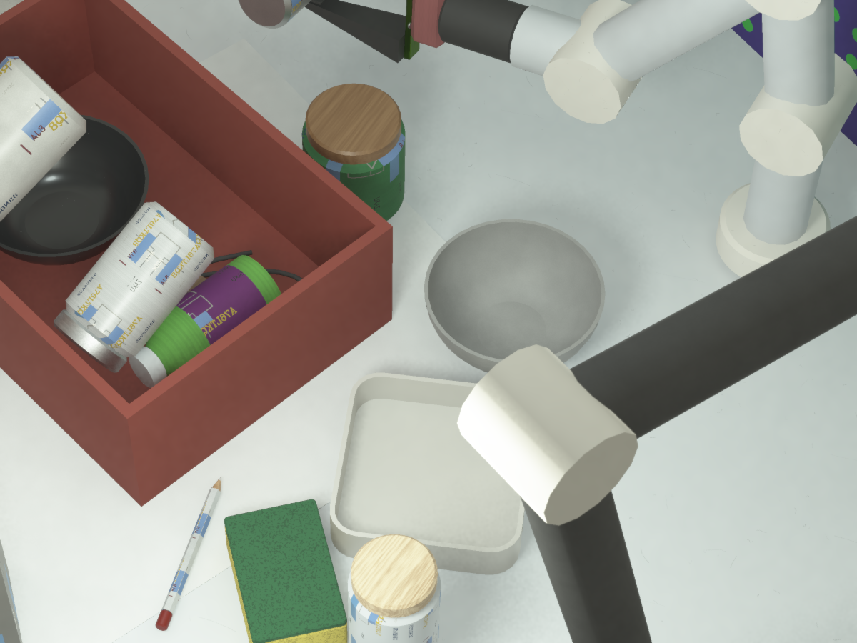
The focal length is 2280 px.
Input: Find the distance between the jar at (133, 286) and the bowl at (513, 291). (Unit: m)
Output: 0.32 m
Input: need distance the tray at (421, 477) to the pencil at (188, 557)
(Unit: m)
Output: 0.19 m
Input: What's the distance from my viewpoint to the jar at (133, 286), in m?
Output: 1.71 m
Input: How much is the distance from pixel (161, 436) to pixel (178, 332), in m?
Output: 0.10 m
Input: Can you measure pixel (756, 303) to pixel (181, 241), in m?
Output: 0.66 m
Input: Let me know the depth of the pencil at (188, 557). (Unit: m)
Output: 1.69 m
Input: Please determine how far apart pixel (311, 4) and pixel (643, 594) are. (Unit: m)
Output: 0.59 m
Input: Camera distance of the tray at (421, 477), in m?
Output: 1.75 m
